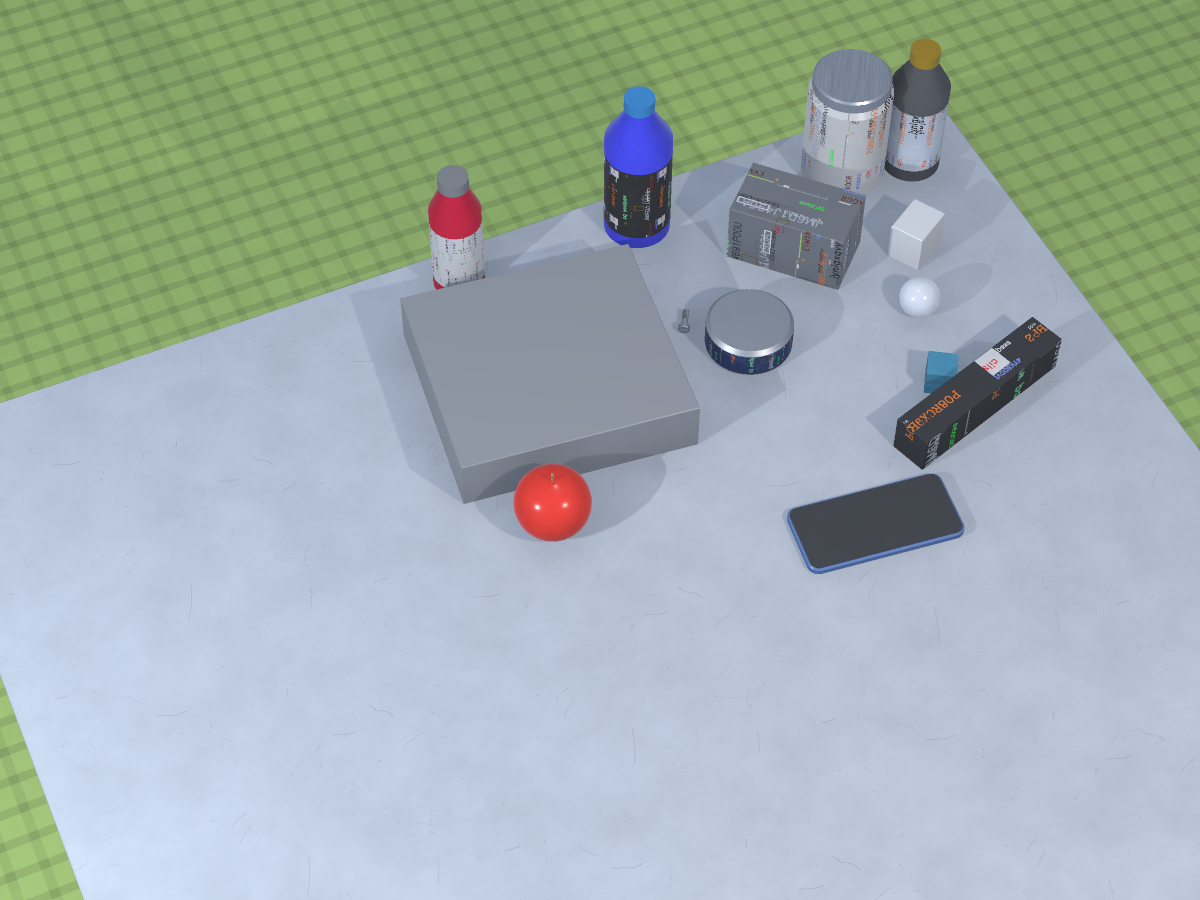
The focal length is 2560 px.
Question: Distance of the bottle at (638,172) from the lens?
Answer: 2.47 metres.

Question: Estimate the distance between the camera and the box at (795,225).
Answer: 2.48 metres.

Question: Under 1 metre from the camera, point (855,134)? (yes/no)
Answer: No.

